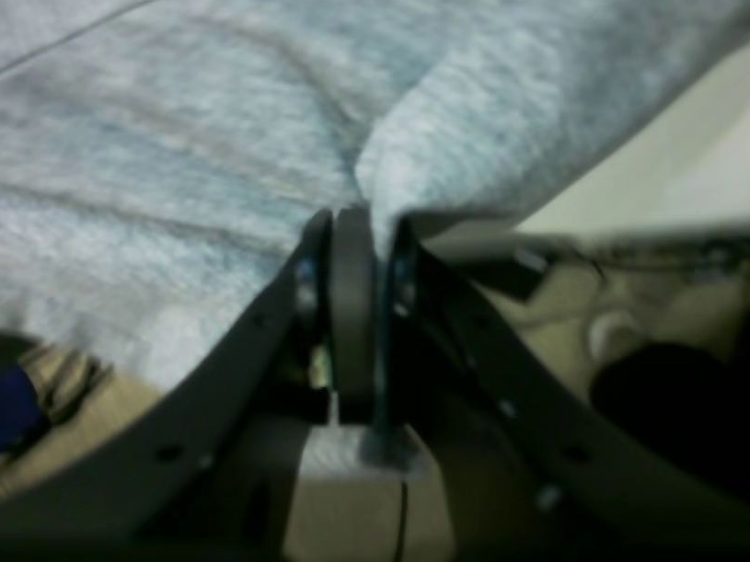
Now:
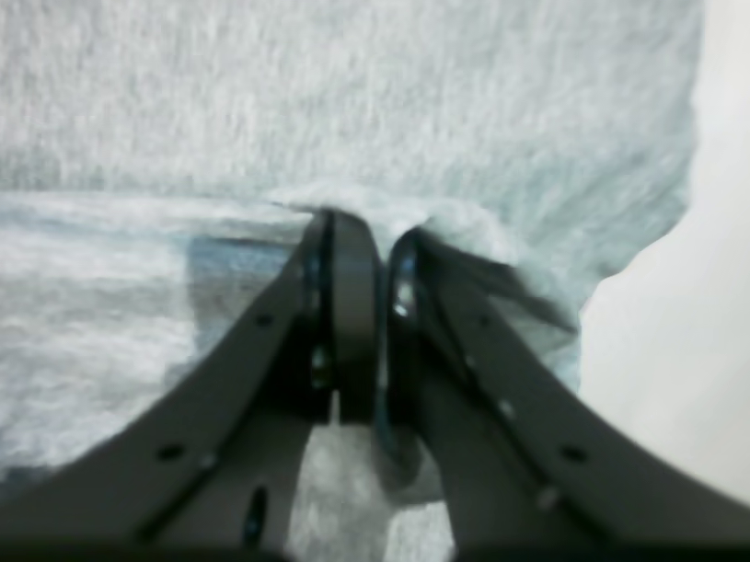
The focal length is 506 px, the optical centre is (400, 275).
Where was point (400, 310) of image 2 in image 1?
moved
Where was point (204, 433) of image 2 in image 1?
on the gripper
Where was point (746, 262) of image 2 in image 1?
out of view
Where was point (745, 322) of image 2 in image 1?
out of view
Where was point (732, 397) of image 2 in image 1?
out of view
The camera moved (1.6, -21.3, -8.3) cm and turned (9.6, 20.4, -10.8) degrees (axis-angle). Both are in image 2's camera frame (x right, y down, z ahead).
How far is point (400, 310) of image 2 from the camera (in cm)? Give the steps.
In image 1: it moved, so can't triangulate
Depth ~ 9.8 cm
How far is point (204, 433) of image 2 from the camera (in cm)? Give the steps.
In image 1: it moves with the camera, so can't triangulate
Depth ~ 6.1 cm
